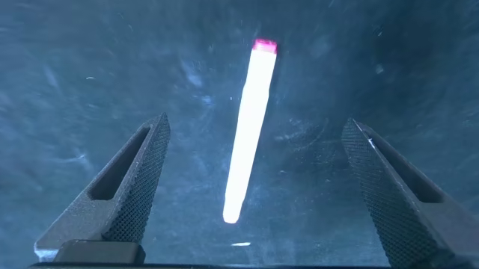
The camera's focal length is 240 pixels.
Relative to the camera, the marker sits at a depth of 17 centimetres.
